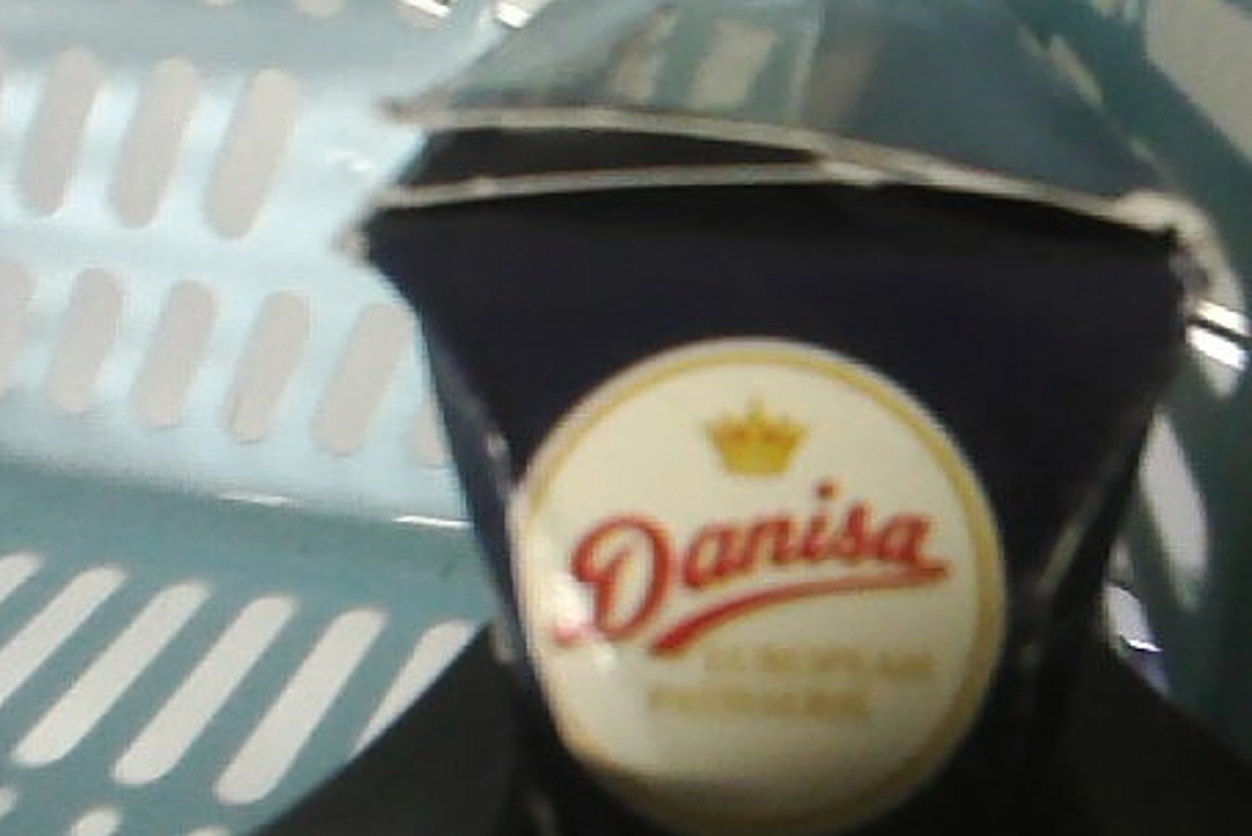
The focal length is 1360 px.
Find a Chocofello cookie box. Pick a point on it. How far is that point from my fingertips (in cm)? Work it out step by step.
Where the fingertips would meet: pixel (766, 612), depth ≈ 12.0 cm
Chocofello cookie box: pixel (801, 296), depth ≈ 7.1 cm
Ahead = object depth − fingertip depth = 7.1 − 12.0 = -4.9 cm
Right of the fingertips ≈ 0.2 cm
Down from the fingertips ≈ -2.9 cm
Straight-line distance = √(ahead² + right² + down²) = √((-4.9)² + 0.2² + (-2.9)²) = 5.7 cm
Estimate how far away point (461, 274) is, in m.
0.074
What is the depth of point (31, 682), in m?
0.235
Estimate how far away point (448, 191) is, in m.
0.077
